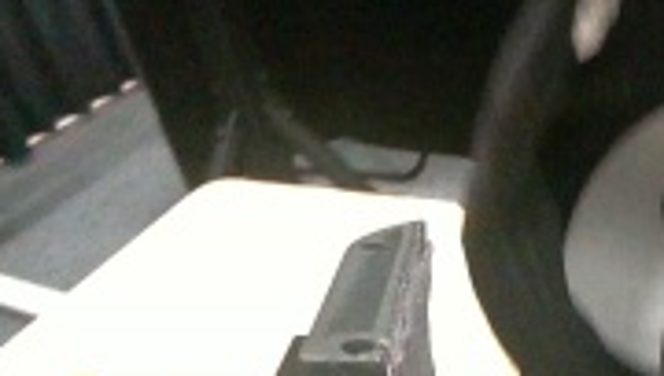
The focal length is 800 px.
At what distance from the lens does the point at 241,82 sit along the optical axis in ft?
5.188

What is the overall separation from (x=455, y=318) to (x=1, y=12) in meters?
2.171

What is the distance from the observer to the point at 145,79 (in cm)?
161.2

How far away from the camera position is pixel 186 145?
1.695m

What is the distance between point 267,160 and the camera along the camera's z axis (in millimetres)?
1733

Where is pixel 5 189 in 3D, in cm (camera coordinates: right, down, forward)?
(-86.3, 1.4, 235.7)

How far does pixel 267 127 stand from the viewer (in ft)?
5.473

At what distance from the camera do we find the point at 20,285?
1.837m

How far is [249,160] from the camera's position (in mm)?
1714

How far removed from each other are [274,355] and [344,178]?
1.157 metres

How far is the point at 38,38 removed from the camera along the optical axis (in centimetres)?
247.4

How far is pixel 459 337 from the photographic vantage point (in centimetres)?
46.7

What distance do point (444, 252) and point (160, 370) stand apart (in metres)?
0.199

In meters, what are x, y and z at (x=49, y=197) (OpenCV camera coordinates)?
(-0.718, 0.032, 2.251)

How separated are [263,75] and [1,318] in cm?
77.4

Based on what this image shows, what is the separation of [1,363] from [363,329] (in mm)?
538

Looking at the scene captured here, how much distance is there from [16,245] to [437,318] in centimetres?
176.4

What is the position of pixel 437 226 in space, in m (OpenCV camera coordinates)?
(0.077, 0.028, 0.580)
